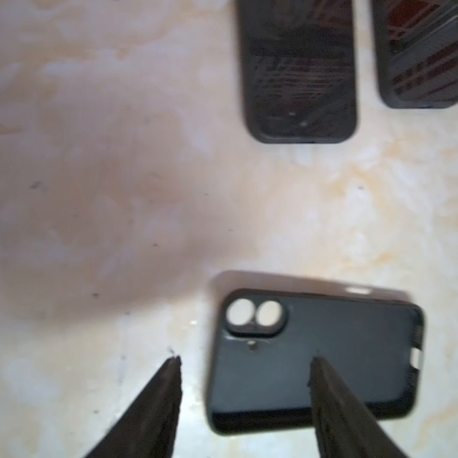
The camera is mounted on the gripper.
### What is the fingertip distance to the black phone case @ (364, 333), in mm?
114 mm, roughly.

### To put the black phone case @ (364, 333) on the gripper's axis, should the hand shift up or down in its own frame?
Shift down.

